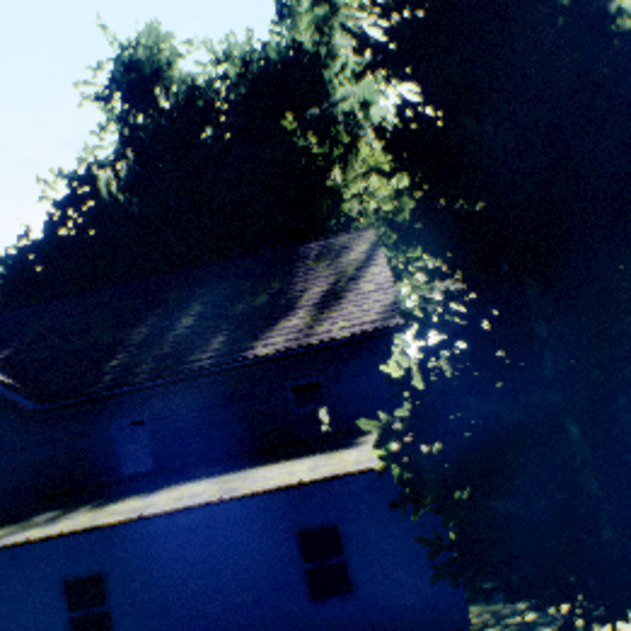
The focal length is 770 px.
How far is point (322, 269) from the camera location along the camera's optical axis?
24899mm

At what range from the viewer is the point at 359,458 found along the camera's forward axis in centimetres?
1666

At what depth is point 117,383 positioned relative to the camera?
21.4 meters

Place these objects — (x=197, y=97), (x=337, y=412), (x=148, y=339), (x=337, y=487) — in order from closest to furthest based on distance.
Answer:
(x=337, y=487) → (x=337, y=412) → (x=148, y=339) → (x=197, y=97)

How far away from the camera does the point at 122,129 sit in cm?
4111

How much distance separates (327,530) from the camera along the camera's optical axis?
1585 cm

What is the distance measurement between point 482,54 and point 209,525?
10326mm

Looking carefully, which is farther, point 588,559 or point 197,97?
point 197,97

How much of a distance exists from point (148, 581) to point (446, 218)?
9753 mm

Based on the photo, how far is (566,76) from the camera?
10.5m

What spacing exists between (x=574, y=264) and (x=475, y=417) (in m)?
2.43

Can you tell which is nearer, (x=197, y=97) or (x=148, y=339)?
(x=148, y=339)

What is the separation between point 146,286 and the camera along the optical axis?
87.7ft

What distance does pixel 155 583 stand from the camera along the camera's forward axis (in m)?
15.6

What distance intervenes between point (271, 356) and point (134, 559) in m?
6.98

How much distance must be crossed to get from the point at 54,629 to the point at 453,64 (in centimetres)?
1321

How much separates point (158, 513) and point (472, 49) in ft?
34.7

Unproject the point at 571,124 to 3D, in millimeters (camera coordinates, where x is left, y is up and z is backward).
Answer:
(-3434, 2529, -10593)

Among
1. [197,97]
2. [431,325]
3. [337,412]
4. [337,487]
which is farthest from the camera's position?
[197,97]

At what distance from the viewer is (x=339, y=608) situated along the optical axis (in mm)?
15228

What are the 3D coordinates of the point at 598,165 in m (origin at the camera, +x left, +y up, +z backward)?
(-3.60, 1.88, -10.04)

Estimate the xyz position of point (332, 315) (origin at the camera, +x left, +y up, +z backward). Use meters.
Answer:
(-0.47, -0.07, -22.15)

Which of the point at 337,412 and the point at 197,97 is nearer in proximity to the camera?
the point at 337,412
